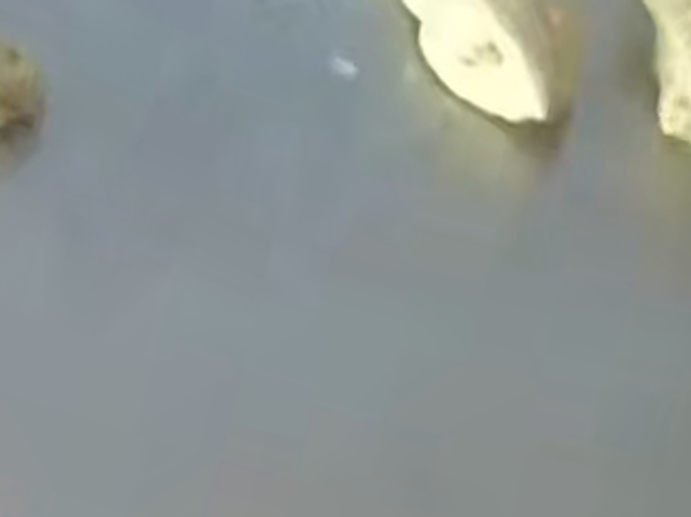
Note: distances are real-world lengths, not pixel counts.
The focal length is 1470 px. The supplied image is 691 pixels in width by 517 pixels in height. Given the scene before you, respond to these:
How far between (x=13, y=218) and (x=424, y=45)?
217 millimetres

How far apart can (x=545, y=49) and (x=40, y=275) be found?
249mm

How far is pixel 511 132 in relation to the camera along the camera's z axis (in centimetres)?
69.1

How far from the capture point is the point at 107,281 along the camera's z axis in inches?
25.43

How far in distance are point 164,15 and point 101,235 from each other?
0.142 metres

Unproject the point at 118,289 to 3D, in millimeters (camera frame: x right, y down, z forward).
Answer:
(-98, 14, 645)

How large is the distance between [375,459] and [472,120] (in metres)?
0.165

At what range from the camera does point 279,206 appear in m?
0.664

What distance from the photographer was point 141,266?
2.129 feet

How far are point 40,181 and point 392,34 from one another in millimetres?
192

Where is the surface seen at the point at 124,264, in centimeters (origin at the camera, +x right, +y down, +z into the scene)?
(-9.6, 0.3, 64.9)

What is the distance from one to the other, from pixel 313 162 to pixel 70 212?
4.33 inches

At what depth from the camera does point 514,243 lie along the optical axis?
2.304 feet

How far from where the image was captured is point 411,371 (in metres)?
0.698

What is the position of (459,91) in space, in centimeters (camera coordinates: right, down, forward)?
(5.4, -7.9, 69.8)

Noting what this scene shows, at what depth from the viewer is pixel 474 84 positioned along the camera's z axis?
696 millimetres

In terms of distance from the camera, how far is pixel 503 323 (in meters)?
0.722

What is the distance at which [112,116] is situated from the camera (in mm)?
689
